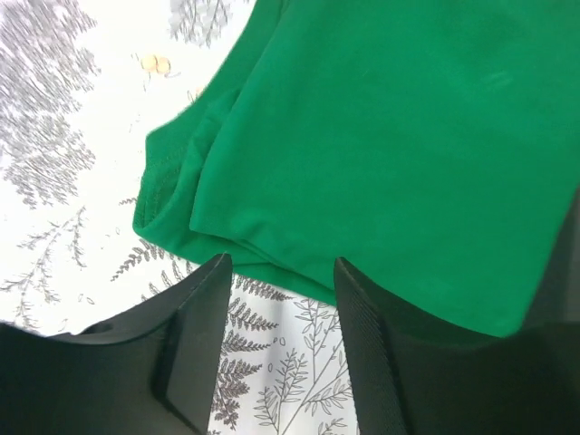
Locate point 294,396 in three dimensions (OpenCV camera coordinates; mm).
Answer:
(7, 104, 209)

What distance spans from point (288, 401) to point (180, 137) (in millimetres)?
164

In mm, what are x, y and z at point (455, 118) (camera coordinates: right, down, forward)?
(93, -55, 189)

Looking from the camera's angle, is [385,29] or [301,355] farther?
[301,355]

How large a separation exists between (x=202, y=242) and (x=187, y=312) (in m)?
0.101

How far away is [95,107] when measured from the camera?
0.197 m

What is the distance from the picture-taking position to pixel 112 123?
0.648 feet

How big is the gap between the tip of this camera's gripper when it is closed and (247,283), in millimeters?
62

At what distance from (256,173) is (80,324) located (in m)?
0.130

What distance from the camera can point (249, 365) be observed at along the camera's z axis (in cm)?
20.6

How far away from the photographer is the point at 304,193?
178 mm

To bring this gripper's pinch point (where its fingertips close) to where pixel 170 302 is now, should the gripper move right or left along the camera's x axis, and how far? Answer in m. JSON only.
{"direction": "left", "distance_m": 0.028}

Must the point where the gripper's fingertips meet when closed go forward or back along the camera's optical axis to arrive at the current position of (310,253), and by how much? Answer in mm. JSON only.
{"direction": "forward", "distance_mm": 31}

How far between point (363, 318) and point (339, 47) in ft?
0.479

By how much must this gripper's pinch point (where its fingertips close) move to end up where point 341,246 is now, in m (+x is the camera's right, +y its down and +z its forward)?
(0.031, -0.005, 0.032)

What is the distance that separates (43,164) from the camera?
0.194m

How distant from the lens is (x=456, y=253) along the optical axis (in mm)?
187

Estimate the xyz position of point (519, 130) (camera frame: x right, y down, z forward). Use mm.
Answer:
(129, -49, 191)

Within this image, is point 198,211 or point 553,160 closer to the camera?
point 198,211

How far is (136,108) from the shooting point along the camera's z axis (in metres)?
0.199

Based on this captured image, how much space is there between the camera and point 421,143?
0.609ft

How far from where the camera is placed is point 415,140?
185 millimetres

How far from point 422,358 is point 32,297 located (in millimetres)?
212

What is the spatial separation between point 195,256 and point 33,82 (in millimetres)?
131
